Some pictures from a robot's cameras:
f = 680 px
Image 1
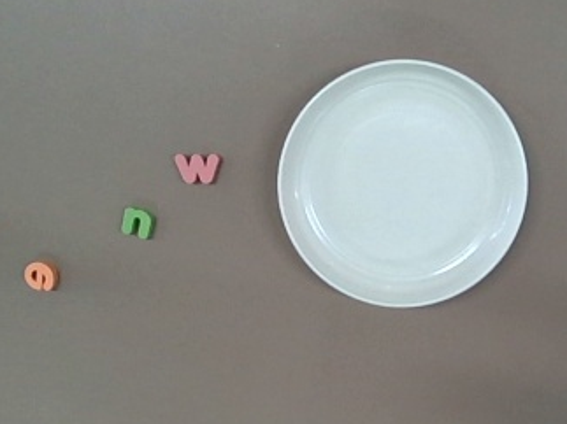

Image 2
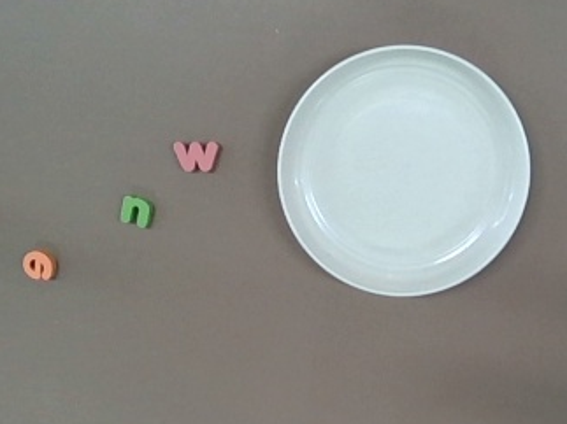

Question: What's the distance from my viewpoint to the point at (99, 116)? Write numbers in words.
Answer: Fifty-nine centimetres.

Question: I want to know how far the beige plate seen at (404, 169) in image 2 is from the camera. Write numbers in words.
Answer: Fifty-five centimetres.

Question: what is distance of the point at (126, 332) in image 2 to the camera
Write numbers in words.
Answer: Sixty-three centimetres.

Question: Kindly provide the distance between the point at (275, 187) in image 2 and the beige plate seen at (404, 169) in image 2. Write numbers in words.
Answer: Eleven centimetres.

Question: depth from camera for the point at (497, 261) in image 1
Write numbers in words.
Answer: Fifty-four centimetres.

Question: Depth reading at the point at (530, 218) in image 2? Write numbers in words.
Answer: Fifty-four centimetres.

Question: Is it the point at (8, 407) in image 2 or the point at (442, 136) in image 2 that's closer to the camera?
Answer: The point at (442, 136) in image 2.

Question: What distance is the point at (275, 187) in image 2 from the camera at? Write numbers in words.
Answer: Fifty-eight centimetres.

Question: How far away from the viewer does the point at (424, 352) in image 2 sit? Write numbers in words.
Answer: Fifty-eight centimetres.

